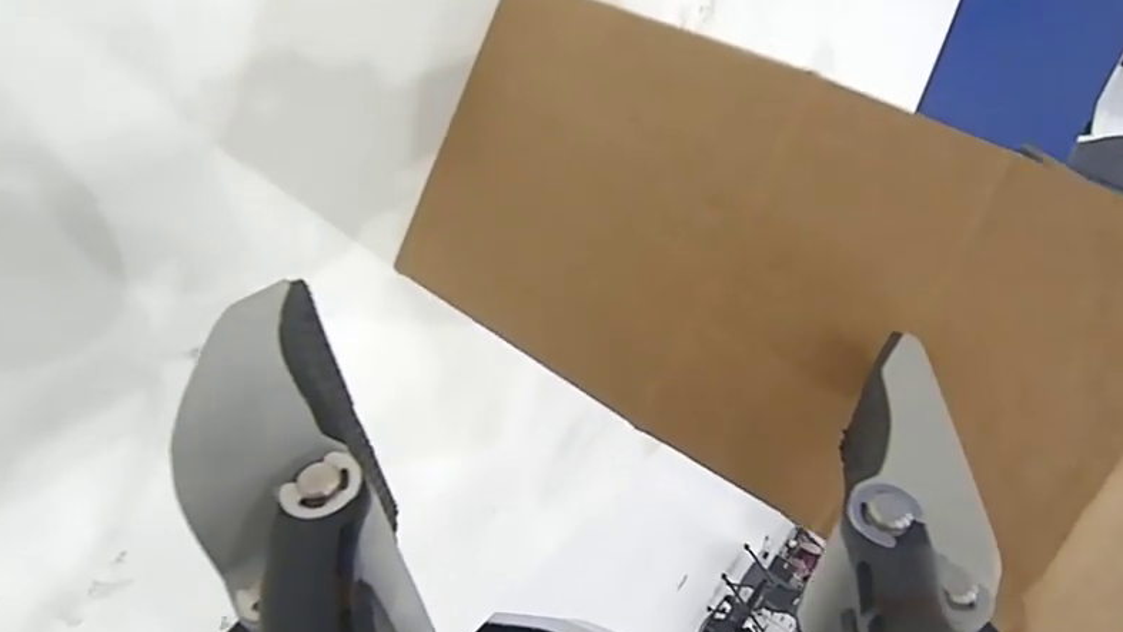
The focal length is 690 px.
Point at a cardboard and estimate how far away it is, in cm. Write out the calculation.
Location: (705, 233)
Edges: (737, 483), (938, 124)
Size in pixels = sqrt((938 - 737)^2 + (483 - 124)^2) = 411 px
Actual size ≈ 7.9 cm
Distance from the camera = focal length * actual size / size in pixels = 690 * 7.9 / 411 = 13.3 cm
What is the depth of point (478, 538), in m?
0.297
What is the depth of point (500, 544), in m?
0.318
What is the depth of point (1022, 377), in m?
0.121
